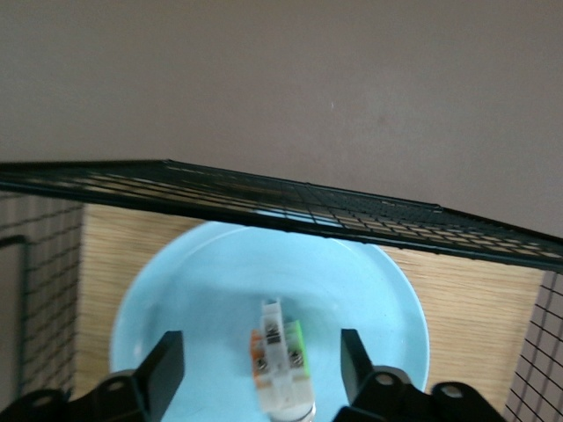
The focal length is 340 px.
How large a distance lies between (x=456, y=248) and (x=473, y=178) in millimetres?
284

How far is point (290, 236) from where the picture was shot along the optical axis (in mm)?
202

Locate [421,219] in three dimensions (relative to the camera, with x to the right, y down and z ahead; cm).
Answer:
(9.9, 0.3, 24.4)

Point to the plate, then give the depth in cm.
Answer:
[194,291], 20.5 cm

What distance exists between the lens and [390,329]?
0.215 m

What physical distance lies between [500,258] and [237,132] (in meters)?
0.278

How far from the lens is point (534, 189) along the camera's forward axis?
0.372 meters

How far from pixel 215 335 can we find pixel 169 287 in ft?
0.140

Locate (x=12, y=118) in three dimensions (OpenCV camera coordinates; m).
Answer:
(-0.275, -0.098, 0.343)

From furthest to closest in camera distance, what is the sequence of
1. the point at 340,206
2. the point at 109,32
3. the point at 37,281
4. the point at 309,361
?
the point at 37,281 > the point at 109,32 > the point at 340,206 > the point at 309,361

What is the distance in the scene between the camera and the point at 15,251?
36.8 centimetres

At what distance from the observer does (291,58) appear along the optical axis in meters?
0.341

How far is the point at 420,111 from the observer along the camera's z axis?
354mm

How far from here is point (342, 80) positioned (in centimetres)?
34.6

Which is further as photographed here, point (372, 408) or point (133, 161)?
point (133, 161)

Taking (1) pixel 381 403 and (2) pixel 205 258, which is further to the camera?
(2) pixel 205 258

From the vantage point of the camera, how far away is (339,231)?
4.88 inches

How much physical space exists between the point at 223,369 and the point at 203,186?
118 mm
